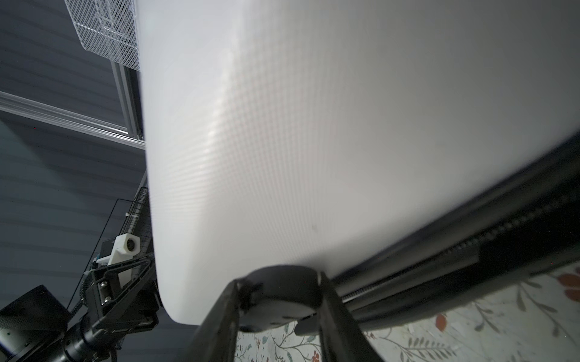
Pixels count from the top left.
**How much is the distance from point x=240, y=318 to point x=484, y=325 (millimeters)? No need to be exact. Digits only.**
164

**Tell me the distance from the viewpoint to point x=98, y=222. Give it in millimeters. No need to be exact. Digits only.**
650

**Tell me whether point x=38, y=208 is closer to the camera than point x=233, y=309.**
nope

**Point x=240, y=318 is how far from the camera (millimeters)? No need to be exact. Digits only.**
75

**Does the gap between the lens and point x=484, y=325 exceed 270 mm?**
nope

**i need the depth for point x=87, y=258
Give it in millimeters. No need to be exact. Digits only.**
603

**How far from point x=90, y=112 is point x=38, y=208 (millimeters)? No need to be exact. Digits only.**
327

